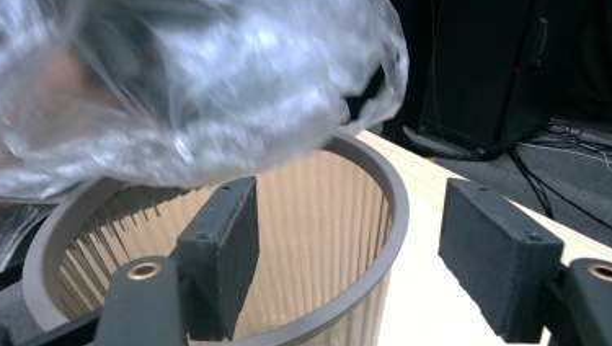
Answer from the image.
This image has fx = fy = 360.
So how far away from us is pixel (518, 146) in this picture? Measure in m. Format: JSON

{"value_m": 1.97}

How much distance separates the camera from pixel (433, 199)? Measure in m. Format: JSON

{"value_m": 0.61}

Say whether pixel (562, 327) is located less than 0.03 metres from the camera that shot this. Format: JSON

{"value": false}

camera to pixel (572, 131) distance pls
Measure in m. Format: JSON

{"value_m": 2.00}

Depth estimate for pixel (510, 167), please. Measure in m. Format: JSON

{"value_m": 1.81}

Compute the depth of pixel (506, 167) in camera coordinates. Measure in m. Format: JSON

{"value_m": 1.81}

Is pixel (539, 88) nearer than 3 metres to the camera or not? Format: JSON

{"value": true}

